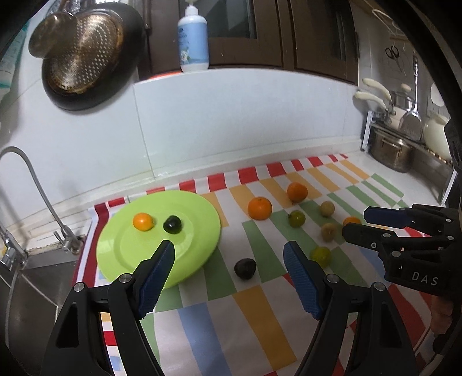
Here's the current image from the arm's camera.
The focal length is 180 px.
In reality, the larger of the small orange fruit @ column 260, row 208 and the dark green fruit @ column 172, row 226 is the small orange fruit.
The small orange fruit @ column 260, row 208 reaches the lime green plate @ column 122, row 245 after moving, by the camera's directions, 23.0 cm to the left, 6.5 cm down and 2.8 cm back.
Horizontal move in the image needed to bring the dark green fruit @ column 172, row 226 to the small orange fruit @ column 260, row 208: right.
